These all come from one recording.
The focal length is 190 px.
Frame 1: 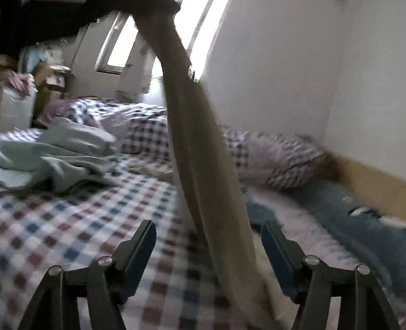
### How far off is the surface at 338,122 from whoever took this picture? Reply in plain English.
The depth of the surface at 338,122 is 50 in.

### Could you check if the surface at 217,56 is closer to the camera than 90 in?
Yep

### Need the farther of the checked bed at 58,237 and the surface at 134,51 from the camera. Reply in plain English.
Between the surface at 134,51 and the checked bed at 58,237, the one that lies farther from the camera is the surface at 134,51.

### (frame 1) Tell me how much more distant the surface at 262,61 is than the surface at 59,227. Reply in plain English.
The extra depth of the surface at 262,61 over the surface at 59,227 is 43 in.

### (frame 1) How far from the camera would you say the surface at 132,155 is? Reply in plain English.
The camera's distance to the surface at 132,155 comes out to 34 in.

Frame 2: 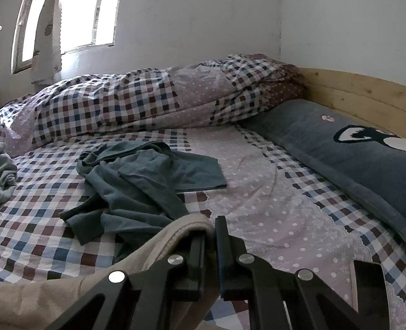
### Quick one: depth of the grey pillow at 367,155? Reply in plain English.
The grey pillow at 367,155 lies at roughly 13 in from the camera.

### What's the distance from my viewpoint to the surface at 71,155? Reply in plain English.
Seen from the camera, the surface at 71,155 lies at a depth of 20 in.

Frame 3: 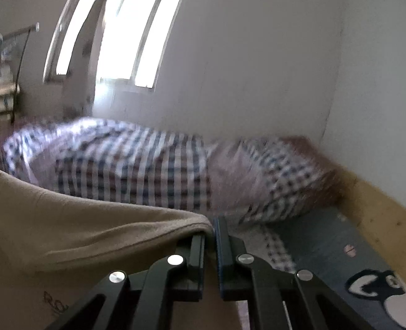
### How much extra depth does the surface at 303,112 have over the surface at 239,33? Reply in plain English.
The depth of the surface at 303,112 exceeds that of the surface at 239,33 by 6 in.

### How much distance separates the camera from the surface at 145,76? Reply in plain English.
The image puts the surface at 145,76 at a depth of 43 in.

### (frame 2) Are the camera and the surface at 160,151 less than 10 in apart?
Nope

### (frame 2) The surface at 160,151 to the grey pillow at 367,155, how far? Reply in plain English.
The distance separating the surface at 160,151 and the grey pillow at 367,155 is roughly 20 in.

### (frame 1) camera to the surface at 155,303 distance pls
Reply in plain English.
The camera sees the surface at 155,303 at a depth of 8 in.

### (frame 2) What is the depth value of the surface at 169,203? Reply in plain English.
The range from the camera to the surface at 169,203 is 12 in.

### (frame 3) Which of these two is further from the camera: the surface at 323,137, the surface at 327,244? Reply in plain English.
From the camera's viewpoint, the farther of the surface at 323,137 and the surface at 327,244 is the surface at 323,137.

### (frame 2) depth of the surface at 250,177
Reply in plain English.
The surface at 250,177 has a depth from the camera of 18 in.

